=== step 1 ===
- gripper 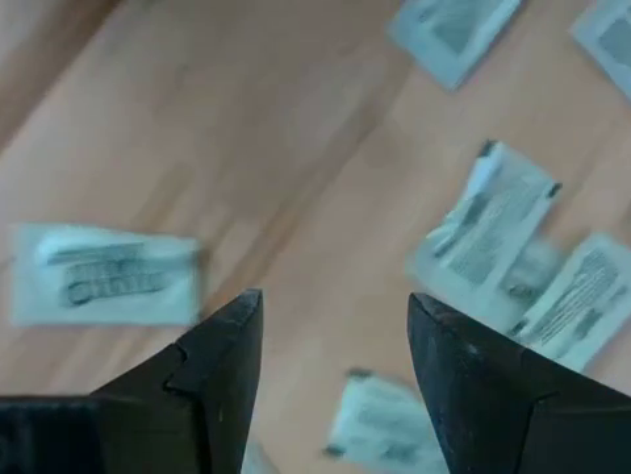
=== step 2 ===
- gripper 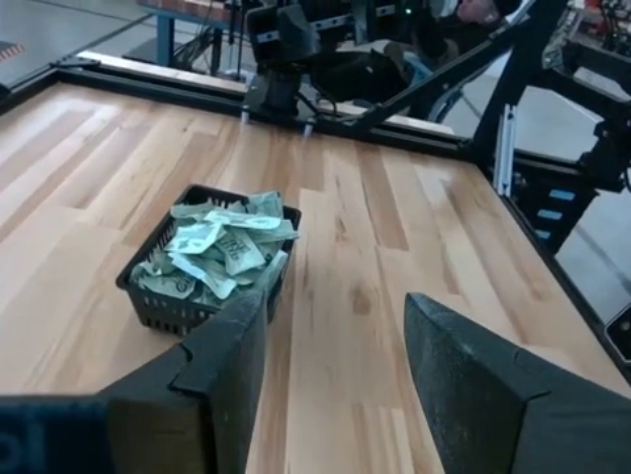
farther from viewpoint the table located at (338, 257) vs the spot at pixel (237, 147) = The spot at pixel (237, 147).
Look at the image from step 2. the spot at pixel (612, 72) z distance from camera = 0.761m.
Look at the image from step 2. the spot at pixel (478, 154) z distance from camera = 0.765m.
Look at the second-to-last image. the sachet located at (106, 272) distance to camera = 0.146m.
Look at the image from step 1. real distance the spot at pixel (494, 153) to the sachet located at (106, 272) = 0.151m.
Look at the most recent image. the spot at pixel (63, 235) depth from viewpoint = 0.397m.
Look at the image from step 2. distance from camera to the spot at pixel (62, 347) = 0.302m.
